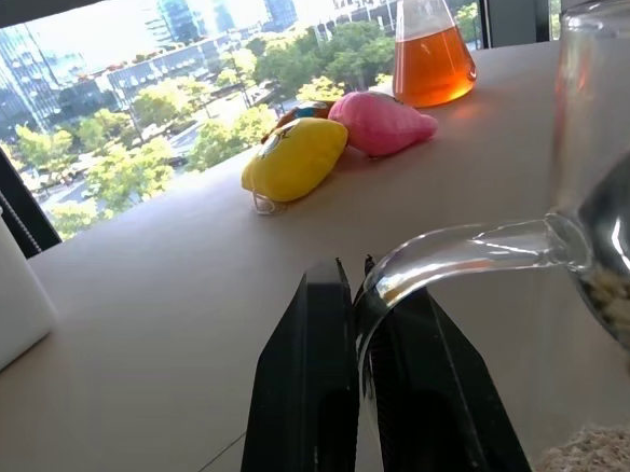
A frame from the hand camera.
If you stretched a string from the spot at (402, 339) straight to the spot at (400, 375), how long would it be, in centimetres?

Around 0.6 cm, point to point.

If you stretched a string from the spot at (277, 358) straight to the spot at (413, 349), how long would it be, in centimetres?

Around 2.1 cm, point to point.

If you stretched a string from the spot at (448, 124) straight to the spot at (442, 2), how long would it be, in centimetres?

Around 14.9 cm, point to point.

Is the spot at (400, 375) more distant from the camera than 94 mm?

no

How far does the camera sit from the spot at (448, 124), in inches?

16.3 in.

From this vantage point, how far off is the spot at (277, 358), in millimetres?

68 mm from the camera.

